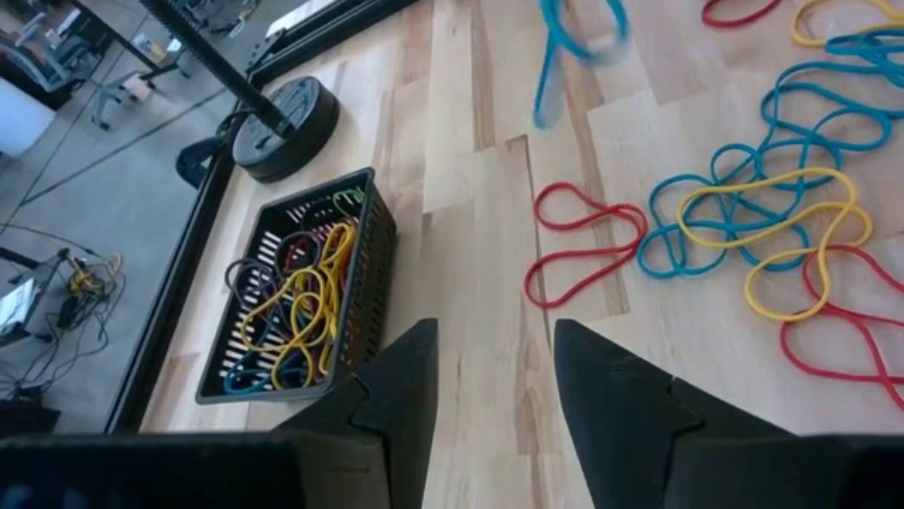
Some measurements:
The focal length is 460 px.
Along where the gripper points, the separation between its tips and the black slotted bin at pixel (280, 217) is 24.8 cm.
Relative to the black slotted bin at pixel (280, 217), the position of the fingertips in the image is lower.
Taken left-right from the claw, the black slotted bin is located 14.8 cm left.
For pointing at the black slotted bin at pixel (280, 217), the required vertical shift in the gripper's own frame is down.
